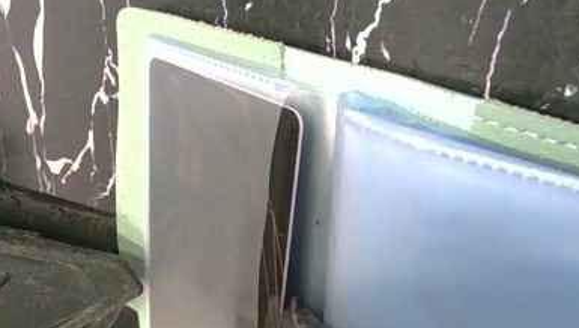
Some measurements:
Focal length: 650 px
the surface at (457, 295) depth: 10.6 centimeters
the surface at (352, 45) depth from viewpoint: 12.6 centimeters
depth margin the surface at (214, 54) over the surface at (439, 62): 3.5 centimeters
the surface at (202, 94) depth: 14.5 centimeters
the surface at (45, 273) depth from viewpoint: 16.9 centimeters
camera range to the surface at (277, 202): 13.2 centimeters
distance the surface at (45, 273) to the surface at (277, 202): 7.6 centimeters
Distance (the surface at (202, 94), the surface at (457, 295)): 7.1 centimeters
